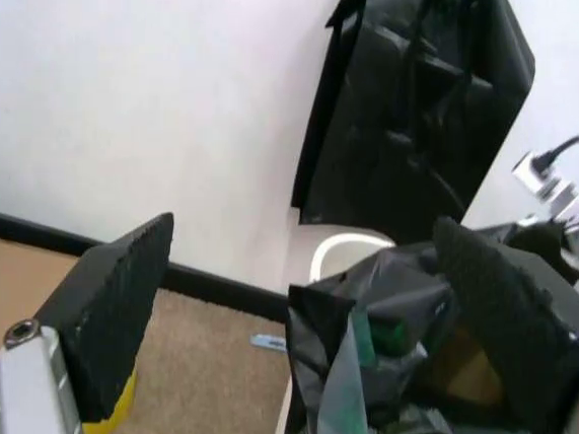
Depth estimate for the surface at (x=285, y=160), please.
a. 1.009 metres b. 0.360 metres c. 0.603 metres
c. 0.603 metres
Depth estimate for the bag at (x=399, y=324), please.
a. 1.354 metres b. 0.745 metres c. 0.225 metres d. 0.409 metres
c. 0.225 metres
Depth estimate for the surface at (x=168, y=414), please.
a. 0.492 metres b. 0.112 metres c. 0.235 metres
a. 0.492 metres
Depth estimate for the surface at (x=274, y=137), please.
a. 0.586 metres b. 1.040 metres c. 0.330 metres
a. 0.586 metres
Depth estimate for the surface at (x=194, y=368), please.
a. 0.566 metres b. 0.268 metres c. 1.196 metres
a. 0.566 metres
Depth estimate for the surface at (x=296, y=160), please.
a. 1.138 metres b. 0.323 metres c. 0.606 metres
c. 0.606 metres
